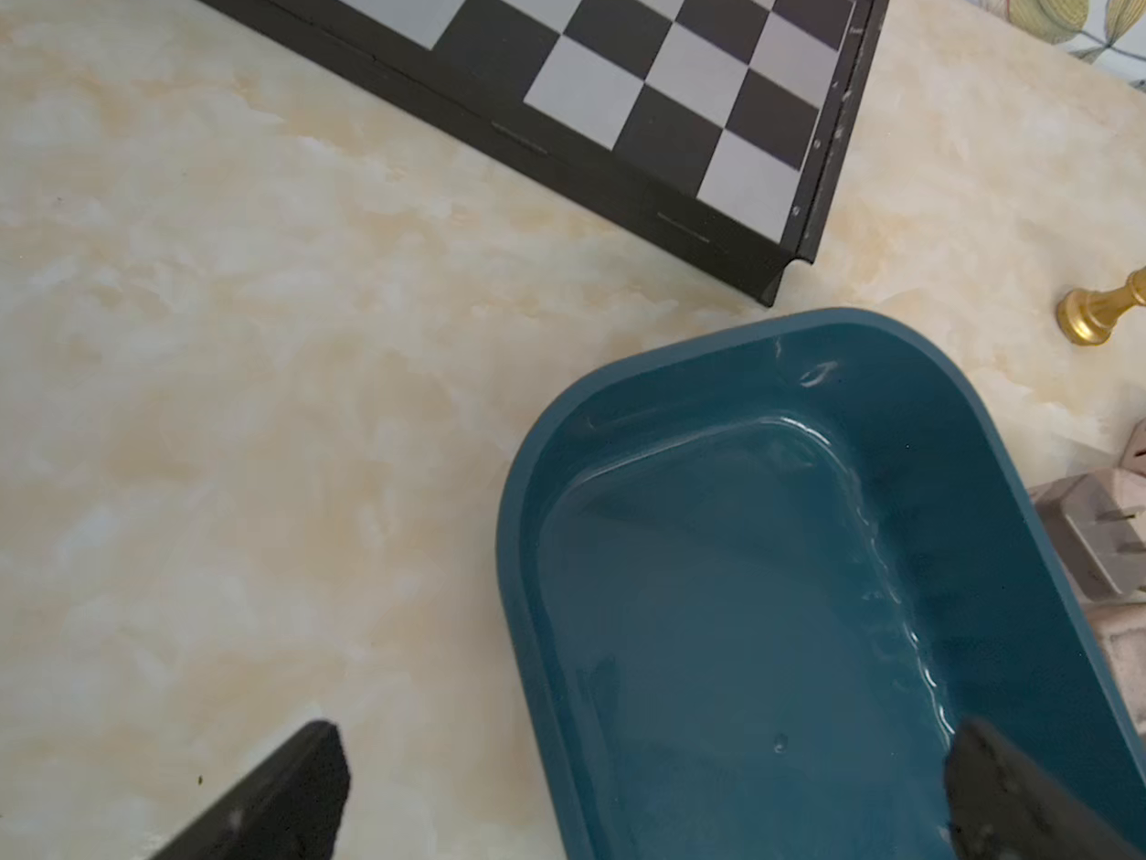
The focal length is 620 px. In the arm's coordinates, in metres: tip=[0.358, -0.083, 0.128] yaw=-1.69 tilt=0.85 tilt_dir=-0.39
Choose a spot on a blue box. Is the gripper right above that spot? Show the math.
Blue box: at (516, 539)
Going straight down, the gripper lands at: (553, 703)
Gap right in the image: about -0.018 m
Gap up in the image: about 0.039 m
Image right, in the arm's axes = (cos(yaw), sin(yaw)) = (cos(-1.69), sin(-1.69)) = (-0.119, -0.993)
Image up, in the arm's axes = (-sin(yaw), cos(yaw)) = (0.993, -0.119)
Move = gap right * image right + gap up * image up = -0.018 * (-0.119, -0.993) + 0.039 * (0.993, -0.119) = (0.041, 0.013) m
Goal = tip + move = (0.358, -0.083) + (0.041, 0.013) = (0.399, -0.070) m
Length of the move = sqrt(0.041^2 + 0.013^2) = 0.043 m
Lined up (within 0.02 m)? 0.043 >= 0.02, so no
